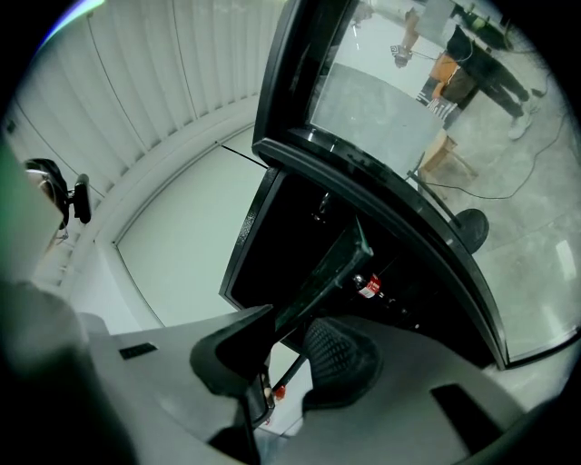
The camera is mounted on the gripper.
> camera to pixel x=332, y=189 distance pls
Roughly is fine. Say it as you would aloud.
twelve centimetres
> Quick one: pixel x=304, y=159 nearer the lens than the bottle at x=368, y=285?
yes
